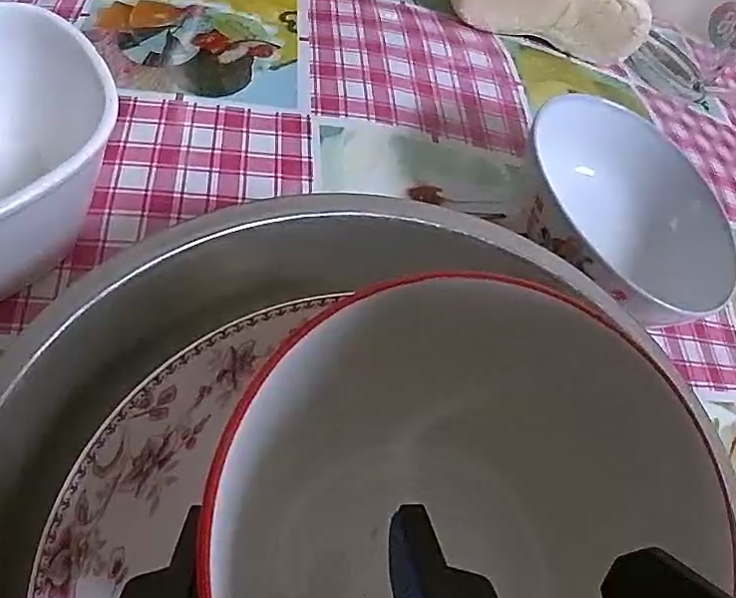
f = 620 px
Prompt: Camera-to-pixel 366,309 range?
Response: 11.8 cm.

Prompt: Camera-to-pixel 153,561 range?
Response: 13.4 cm.

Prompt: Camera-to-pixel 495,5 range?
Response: 34.8 cm.

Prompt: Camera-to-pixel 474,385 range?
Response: 14.1 cm.

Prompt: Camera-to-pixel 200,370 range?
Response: 14.4 cm.

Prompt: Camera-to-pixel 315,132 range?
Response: 27.2 cm.

